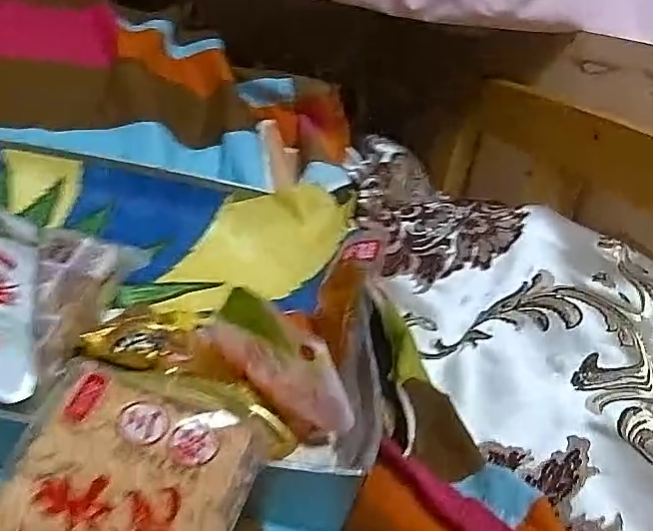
Is pixel (20, 227) at a shallower depth than pixel (505, 479)?
Answer: no
How far away does pixel (326, 226) sit from the point where this was shot, in centimeters? Just the number.
Answer: 46.9
pixel (519, 264) further than 28 cm from cam
Answer: yes
Tell me how far into the scene pixel (552, 239) sits, measured from the camera. (Unit: centimeters) Just the number.
Answer: 42.5
Checking: how far is pixel (597, 198) from my camera right now, in centimeters? Just the number.
Answer: 53.0
Say the depth of pixel (277, 43). (Unit: centimeters) Just the number.
Answer: 80.2
Now find how far pixel (326, 226) is from pixel (277, 43). (Unit: centimeters) Just the number.
Answer: 40.3
